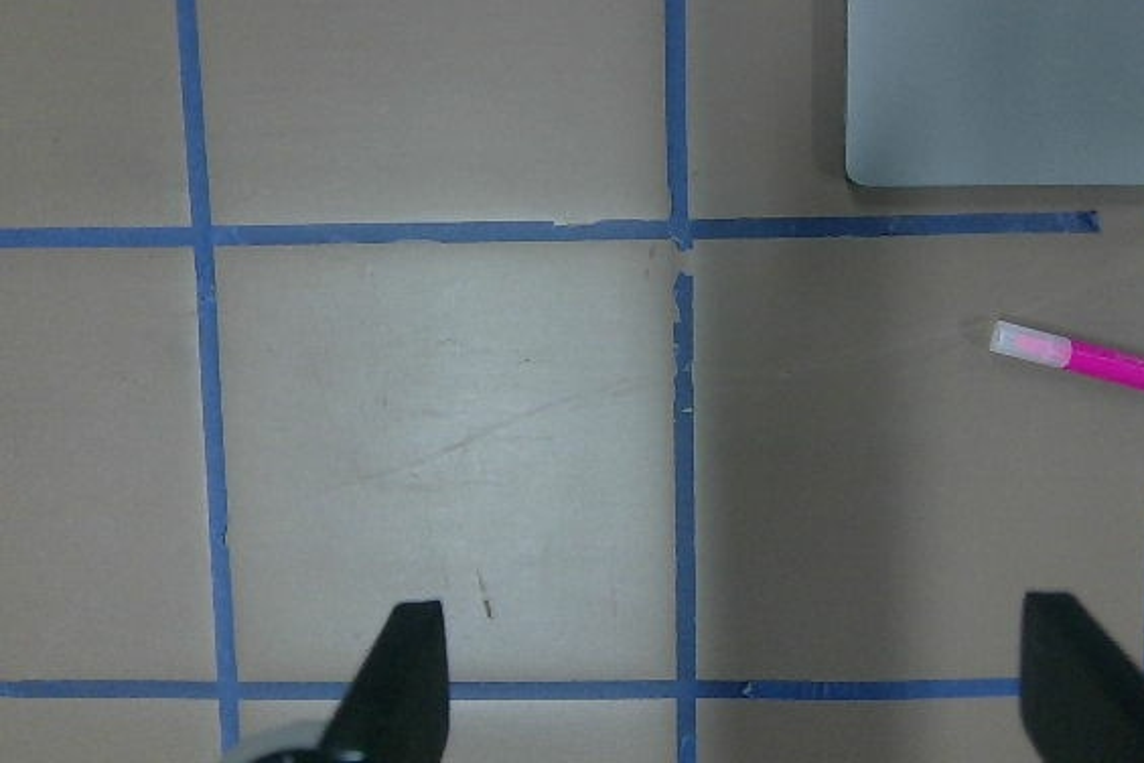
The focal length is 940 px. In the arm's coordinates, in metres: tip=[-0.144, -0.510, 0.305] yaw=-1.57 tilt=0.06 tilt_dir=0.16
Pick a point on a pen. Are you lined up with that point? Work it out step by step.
Pen: at (1043, 348)
Spot straight below the gripper: (691, 361)
Error right in the picture ~ 0.174 m
Error up in the picture ~ 0.005 m
Picture right, in the arm's axes = (cos(yaw), sin(yaw)) = (cos(-1.57), sin(-1.57)) = (0.001, -1.000)
Picture up, in the arm's axes = (-sin(yaw), cos(yaw)) = (1.000, 0.001)
Move = error right * picture right + error up * picture up = 0.174 * (0.001, -1.000) + 0.005 * (1.000, 0.001) = (0.005, -0.174) m
Target = tip + move = (-0.144, -0.510) + (0.005, -0.174) = (-0.139, -0.684) m
Distance to move = sqrt(0.005**2 + (-0.174)**2) = 0.174 m
Lined up (within 0.02 m)? 0.174 >= 0.02, so no
